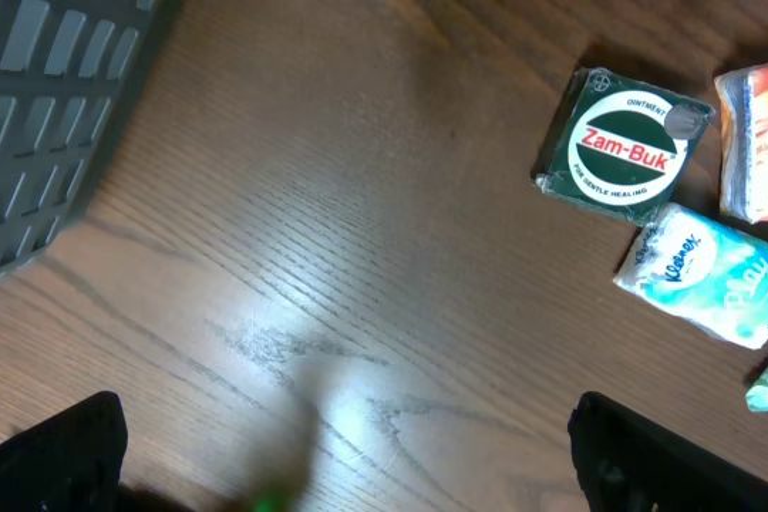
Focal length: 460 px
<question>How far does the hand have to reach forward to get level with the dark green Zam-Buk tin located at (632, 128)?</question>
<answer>approx. 16.0 centimetres</answer>
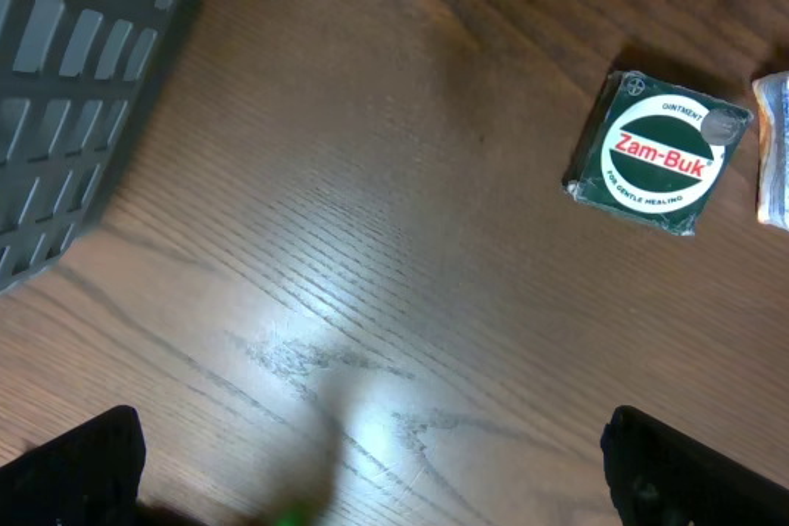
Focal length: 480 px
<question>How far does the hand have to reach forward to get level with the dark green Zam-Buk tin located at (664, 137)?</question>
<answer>approx. 16.0 centimetres</answer>
